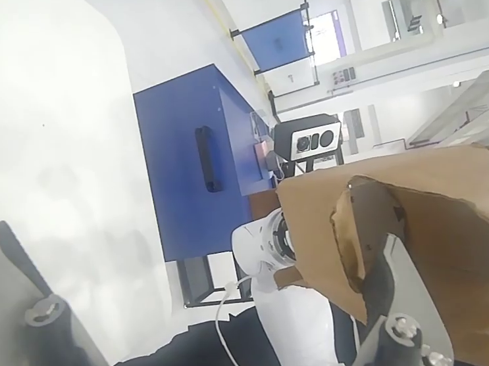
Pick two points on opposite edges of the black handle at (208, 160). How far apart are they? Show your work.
Real span ≈ 14.1 cm
Endpoints: (202, 126), (215, 192)
Span in pixels = √((215 - 202)² + (192 - 126)²) = 67 px
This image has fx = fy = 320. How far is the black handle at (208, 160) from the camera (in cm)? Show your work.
Distance = focal length · real span / span in pixels = 320 · 14.1 / 67 = 67.3 cm
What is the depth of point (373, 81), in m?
5.645
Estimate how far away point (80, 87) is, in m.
0.486
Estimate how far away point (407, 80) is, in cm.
538.3
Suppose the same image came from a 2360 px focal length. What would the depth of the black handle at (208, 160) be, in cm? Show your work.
Distance = focal length · real span / span in pixels = 2360 · 14.1 / 67 = 496.7 cm
